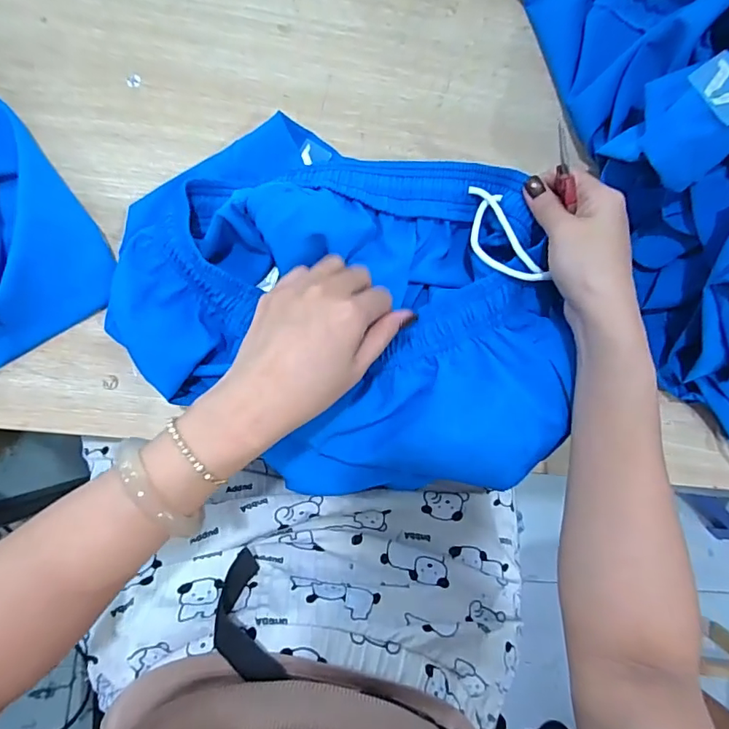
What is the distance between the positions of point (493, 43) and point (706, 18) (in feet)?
0.57

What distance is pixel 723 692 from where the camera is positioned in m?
1.25

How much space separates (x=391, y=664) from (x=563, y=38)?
0.54m

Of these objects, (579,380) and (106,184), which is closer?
(579,380)

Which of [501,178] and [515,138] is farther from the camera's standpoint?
[515,138]

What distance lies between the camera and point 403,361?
1.259 ft

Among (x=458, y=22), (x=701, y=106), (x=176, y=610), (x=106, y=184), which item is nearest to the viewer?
(x=701, y=106)

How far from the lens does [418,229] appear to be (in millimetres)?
394

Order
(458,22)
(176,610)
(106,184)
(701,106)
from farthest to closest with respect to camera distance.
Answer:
(458,22), (106,184), (176,610), (701,106)

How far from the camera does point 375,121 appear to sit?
43.9 cm

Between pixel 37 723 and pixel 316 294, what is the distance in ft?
4.18

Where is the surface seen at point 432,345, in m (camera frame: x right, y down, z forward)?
(0.053, -0.015, 0.383)

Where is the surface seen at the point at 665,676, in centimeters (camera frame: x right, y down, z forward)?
(17.9, 18.5, 29.1)

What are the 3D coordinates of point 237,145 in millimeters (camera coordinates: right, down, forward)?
(-105, -182, 407)

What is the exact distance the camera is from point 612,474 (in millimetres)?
324

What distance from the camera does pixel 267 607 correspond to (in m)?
0.35

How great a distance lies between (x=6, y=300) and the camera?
1.207 feet

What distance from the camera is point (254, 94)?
431 millimetres

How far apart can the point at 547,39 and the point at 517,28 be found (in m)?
0.03

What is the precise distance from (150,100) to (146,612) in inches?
16.28

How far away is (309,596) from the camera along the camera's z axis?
36.3 centimetres

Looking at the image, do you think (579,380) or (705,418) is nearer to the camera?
(579,380)

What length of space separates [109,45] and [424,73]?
0.28m
